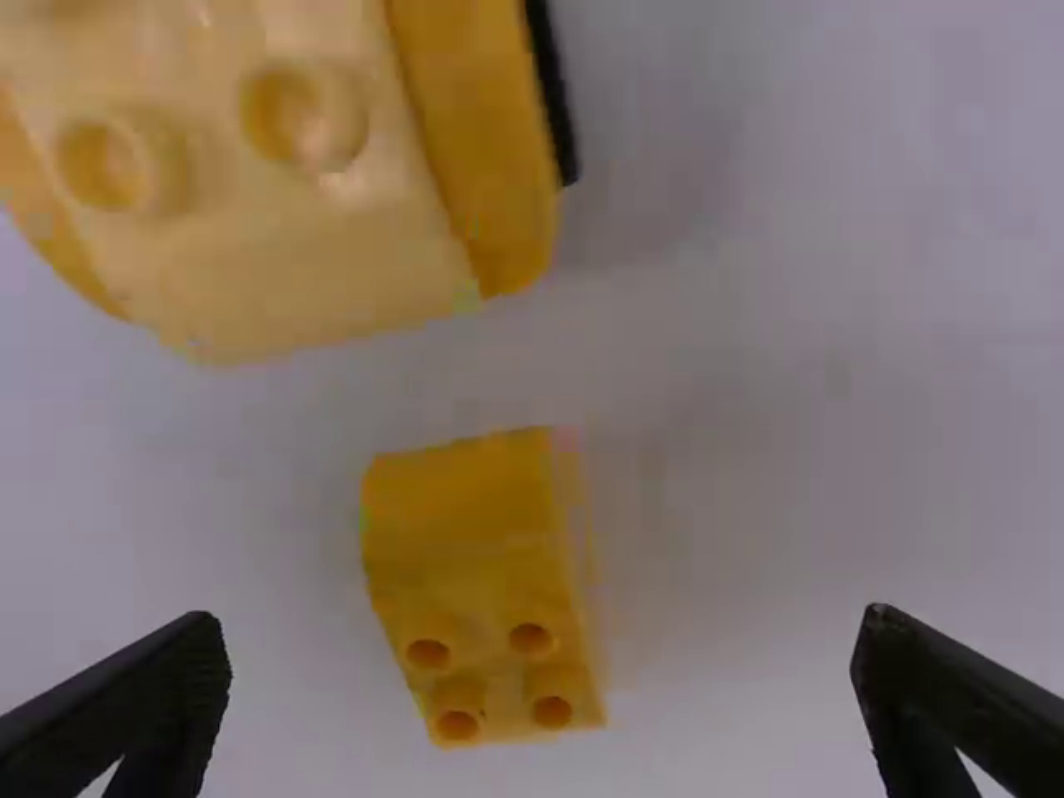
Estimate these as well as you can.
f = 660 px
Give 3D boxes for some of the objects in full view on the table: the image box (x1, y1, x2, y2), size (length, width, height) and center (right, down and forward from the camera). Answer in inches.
1. yellow toy block: [361, 427, 605, 748]; [1.9, 1.3, 1.0]; [-0.2, 1.2, 4.4] in

